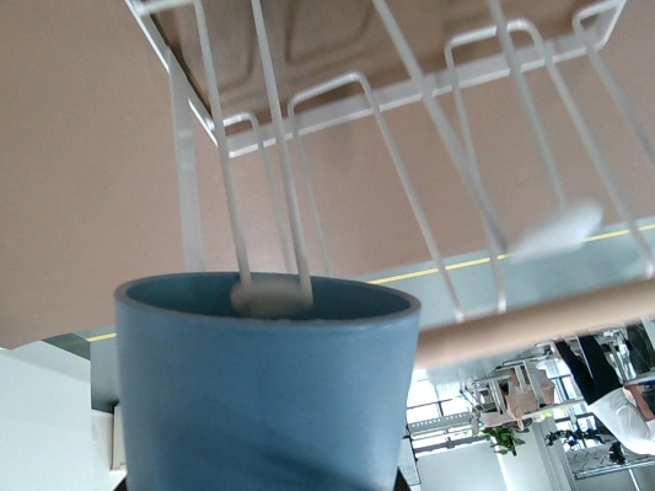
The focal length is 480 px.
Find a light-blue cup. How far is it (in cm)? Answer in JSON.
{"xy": [269, 417], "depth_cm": 9.0}
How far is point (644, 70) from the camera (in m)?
0.29
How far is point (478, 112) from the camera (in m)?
0.30
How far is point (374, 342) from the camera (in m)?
0.10
